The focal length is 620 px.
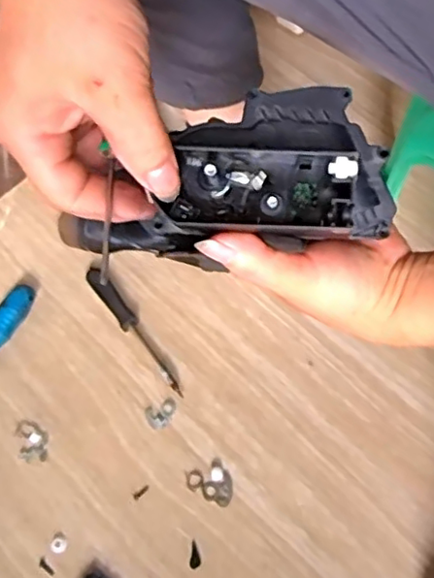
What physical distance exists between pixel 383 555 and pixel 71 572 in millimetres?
280

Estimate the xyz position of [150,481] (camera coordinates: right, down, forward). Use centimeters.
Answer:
(-6.1, 18.2, 60.4)

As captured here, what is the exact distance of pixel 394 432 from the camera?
1.937 ft

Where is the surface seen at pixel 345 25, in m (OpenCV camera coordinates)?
(0.082, -0.169, 0.380)

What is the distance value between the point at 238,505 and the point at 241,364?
13.7 cm

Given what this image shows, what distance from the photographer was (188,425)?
2.028 ft

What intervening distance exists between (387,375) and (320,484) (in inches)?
4.81

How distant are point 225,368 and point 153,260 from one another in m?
0.148

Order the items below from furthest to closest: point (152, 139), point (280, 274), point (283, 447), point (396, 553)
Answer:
point (283, 447)
point (396, 553)
point (280, 274)
point (152, 139)

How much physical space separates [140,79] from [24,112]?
0.049 metres

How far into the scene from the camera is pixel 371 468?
0.579m

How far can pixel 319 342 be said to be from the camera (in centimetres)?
63.4

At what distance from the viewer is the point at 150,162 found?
0.875 ft

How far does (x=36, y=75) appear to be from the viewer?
0.247m

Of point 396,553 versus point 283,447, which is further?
point 283,447

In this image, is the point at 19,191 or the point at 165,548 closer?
the point at 165,548

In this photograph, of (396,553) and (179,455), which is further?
(179,455)

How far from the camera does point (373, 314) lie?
1.069 ft

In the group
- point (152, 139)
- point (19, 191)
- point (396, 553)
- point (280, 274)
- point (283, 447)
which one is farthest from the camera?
point (19, 191)

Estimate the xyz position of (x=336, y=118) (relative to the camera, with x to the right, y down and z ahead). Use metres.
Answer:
(0.061, -0.087, 0.306)

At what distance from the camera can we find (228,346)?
0.656 meters

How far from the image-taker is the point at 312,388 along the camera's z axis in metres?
0.607

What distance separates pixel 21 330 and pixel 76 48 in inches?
18.85
